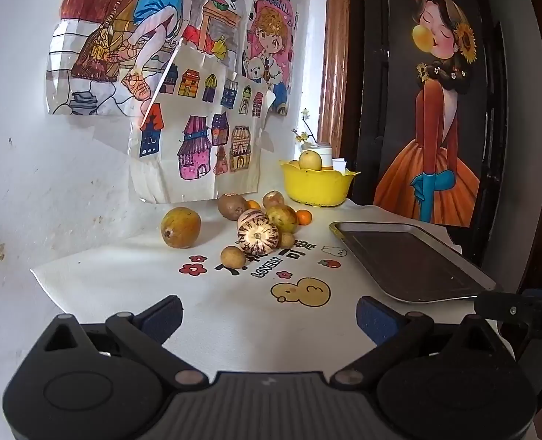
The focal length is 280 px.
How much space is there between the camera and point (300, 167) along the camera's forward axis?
642mm

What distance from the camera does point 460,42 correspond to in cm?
84.7

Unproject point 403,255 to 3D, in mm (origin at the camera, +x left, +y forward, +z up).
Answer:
(-214, 402, -56)

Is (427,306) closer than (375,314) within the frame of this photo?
No

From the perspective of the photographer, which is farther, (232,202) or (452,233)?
(452,233)

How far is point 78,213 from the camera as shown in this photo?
283 millimetres

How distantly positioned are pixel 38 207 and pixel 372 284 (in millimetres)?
407

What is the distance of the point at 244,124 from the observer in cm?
56.4

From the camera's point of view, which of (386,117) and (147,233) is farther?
(386,117)

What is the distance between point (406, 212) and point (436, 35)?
842mm

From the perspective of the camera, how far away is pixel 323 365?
0.575 feet

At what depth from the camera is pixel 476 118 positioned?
3.121 ft

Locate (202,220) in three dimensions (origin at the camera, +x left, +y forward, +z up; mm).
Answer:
(124, 482, 0)

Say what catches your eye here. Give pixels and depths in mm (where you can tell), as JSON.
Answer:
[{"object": "yellow bowl", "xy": [316, 185], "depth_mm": 647}, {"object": "large yellow-green fruit", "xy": [180, 227], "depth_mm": 324}, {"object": "striped melon", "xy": [258, 236], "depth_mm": 342}, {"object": "metal tray", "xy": [410, 260], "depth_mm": 384}, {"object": "small orange", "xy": [304, 217]}, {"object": "small brown fruit", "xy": [233, 257], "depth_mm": 306}]

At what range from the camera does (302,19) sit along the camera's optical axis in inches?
27.05

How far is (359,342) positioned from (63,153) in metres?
0.370

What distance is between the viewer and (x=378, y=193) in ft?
3.350

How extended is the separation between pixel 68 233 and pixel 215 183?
29.2cm
